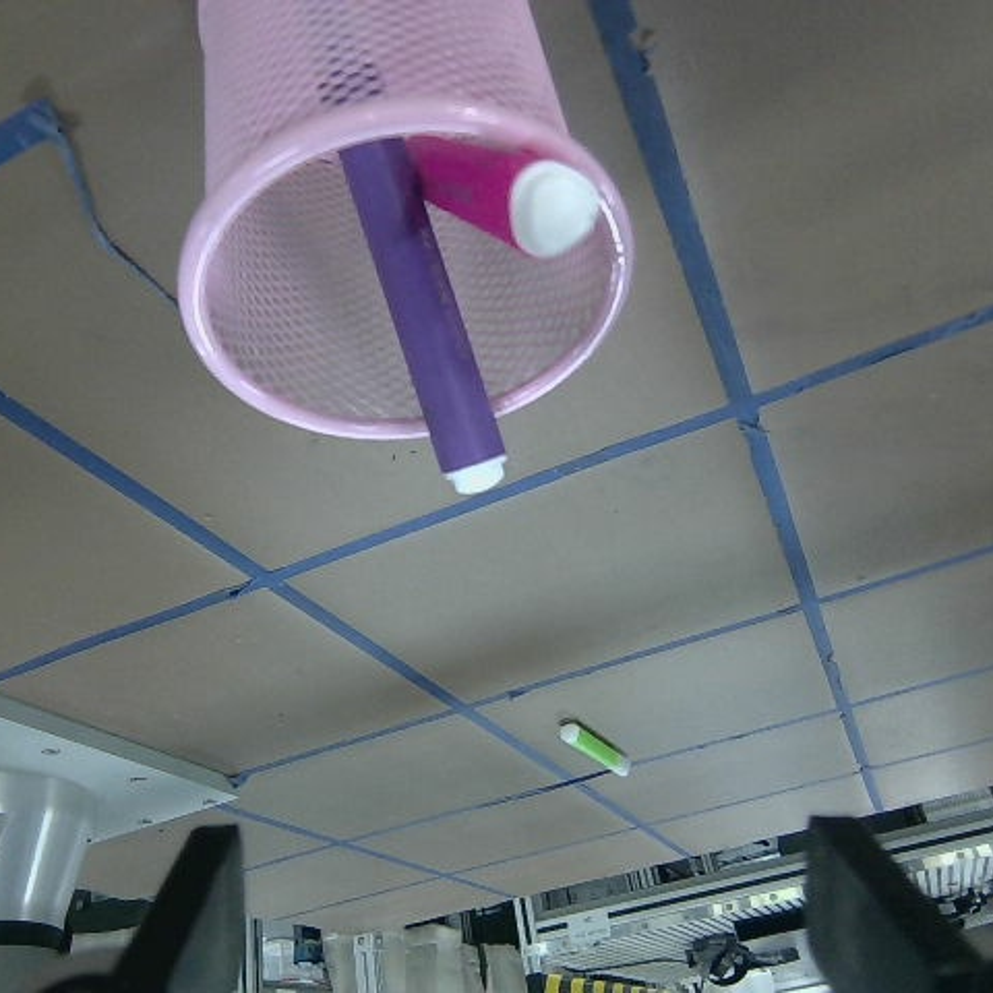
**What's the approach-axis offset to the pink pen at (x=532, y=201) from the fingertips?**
0.2 inches more.

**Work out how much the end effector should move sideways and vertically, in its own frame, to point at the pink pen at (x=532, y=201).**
Shift 0.1 inches to the right and 4.2 inches up.

